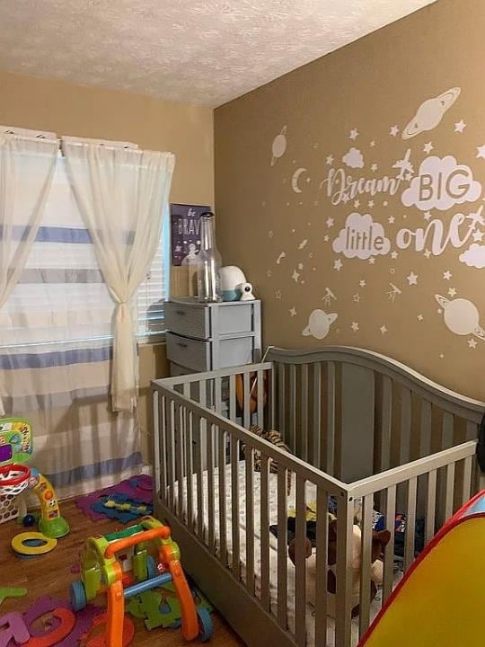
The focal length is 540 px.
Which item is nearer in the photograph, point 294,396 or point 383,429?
point 383,429

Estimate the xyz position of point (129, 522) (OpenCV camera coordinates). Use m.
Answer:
(-0.57, 1.01, 2.76)

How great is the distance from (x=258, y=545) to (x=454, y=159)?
63.5 inches

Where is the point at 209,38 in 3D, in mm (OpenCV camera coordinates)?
(-139, -1206, 2297)

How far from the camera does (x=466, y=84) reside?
1.95 m

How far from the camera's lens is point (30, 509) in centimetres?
296

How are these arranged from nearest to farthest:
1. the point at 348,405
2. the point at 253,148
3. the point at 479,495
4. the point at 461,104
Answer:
the point at 479,495 < the point at 461,104 < the point at 348,405 < the point at 253,148

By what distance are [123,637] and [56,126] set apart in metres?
2.42

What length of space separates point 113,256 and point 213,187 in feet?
2.65

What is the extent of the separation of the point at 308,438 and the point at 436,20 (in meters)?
1.89

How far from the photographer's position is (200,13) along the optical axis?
208cm

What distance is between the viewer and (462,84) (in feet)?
6.42

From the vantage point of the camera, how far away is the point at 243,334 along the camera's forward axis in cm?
301

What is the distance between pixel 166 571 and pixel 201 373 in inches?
37.6

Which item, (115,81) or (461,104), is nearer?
(461,104)

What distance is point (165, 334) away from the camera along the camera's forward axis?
335 cm

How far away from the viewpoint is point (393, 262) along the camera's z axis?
229 cm

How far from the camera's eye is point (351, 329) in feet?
8.22

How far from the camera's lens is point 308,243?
273 centimetres

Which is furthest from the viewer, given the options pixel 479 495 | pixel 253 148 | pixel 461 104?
pixel 253 148

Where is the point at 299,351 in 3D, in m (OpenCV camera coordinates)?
(0.29, 0.14, 2.74)

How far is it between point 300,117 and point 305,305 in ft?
3.08

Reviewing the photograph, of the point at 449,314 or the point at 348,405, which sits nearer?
the point at 449,314
